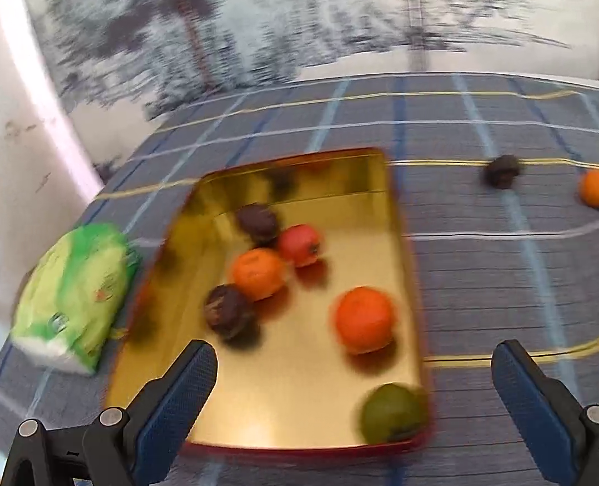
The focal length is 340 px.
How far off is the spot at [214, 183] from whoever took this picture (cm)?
31.2 centimetres
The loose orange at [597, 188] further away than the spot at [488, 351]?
yes
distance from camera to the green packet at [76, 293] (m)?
0.239 metres
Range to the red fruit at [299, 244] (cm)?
24.4 centimetres
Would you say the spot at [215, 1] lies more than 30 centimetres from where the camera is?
yes
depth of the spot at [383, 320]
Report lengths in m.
0.176 metres
